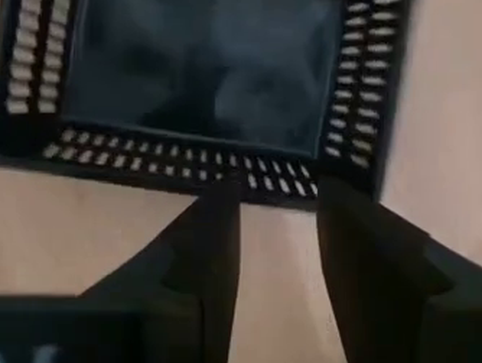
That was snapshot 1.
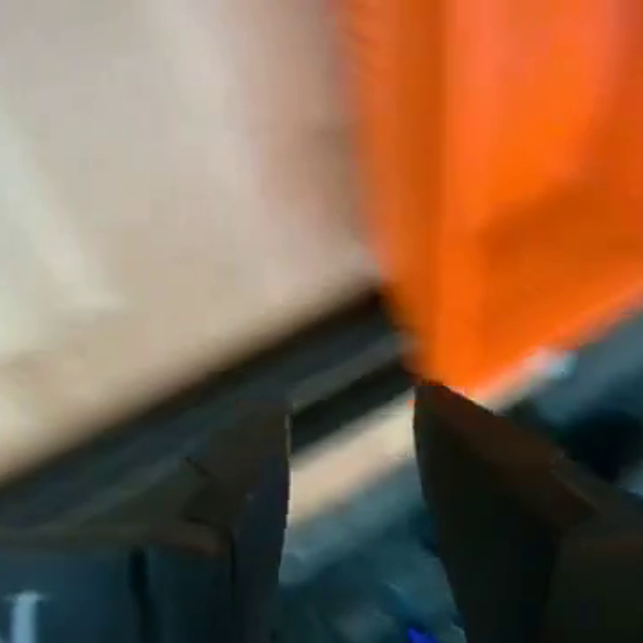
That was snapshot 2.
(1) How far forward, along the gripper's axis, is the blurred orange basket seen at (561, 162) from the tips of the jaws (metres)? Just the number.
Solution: 0.117
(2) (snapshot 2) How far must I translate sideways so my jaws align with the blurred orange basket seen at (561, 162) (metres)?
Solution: right by 0.085
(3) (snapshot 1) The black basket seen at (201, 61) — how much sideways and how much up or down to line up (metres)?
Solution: left by 0.028; up by 0.002
